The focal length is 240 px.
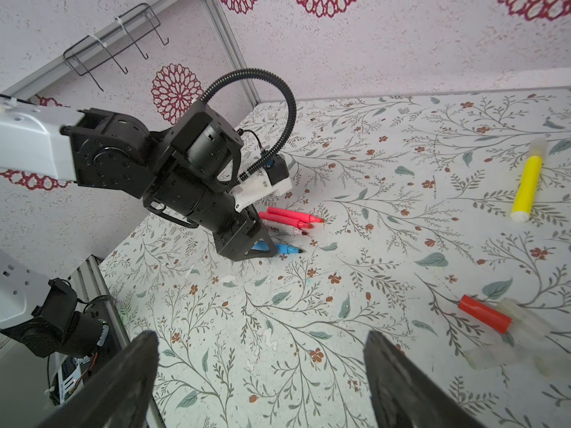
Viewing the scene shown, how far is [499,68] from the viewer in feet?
1.55

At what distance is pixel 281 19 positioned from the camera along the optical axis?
2.074ft

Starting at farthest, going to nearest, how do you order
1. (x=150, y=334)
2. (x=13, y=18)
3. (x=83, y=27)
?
(x=83, y=27)
(x=13, y=18)
(x=150, y=334)

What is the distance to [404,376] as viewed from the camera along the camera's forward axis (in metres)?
0.07

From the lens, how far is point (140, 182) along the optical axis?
24.0 centimetres

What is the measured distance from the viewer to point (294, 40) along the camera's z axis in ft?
2.14

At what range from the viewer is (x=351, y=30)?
56.1cm

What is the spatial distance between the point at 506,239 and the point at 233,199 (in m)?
0.34

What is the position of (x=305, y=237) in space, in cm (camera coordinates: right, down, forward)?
(3.2, 3.7, 41.1)

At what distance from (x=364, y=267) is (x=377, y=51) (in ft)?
1.58

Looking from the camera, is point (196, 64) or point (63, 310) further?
point (196, 64)

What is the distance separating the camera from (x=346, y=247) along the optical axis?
1.224ft

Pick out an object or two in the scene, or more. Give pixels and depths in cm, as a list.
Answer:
- red cap (484, 313): 26.0 cm

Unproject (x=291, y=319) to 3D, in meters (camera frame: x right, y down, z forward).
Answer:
(0.007, 0.136, 0.335)

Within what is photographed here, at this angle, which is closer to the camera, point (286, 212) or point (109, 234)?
point (286, 212)

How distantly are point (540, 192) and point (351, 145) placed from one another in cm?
28.0

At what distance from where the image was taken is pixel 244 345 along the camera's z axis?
335mm

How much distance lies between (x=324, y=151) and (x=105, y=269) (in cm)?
60.8
